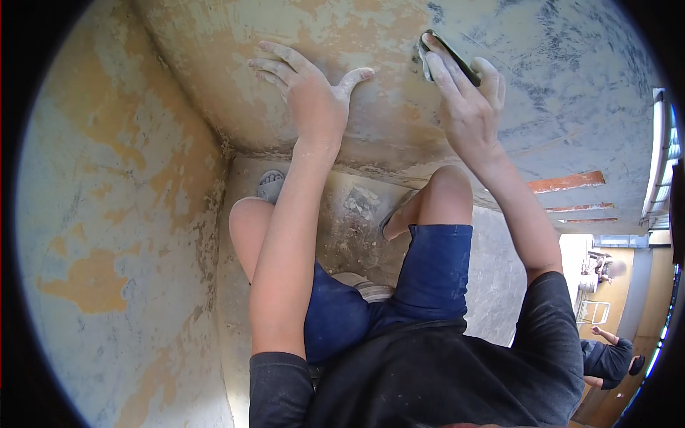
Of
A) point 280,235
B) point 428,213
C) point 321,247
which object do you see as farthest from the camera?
point 321,247

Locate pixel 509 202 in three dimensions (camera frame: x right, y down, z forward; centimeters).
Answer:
(22.6, -1.7, 25.6)

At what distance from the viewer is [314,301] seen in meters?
0.332

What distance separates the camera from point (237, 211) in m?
0.301

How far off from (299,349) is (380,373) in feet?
0.414

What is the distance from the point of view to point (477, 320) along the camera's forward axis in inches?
44.24

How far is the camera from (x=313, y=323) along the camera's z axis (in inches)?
12.84

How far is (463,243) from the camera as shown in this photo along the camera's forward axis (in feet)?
1.350

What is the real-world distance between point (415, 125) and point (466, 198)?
185mm

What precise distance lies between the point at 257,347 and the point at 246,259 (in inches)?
5.14

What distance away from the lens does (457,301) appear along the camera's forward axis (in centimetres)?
40.6

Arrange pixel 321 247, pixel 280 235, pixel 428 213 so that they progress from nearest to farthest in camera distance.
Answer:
pixel 280 235 → pixel 428 213 → pixel 321 247

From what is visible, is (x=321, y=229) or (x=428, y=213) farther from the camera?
(x=321, y=229)

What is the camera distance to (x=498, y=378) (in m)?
0.163

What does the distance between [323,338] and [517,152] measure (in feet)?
1.859

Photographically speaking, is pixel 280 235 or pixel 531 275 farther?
pixel 531 275

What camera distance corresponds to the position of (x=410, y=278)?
1.512 ft

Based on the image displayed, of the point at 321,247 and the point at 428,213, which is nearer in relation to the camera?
the point at 428,213

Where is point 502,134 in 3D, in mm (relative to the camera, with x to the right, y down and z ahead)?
(303, -161, 345)

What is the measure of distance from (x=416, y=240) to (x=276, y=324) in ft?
1.148

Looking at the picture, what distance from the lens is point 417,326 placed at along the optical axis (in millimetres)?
380

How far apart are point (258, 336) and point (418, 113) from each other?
0.436 metres

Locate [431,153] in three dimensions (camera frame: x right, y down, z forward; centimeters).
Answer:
(21.1, -16.1, 53.5)
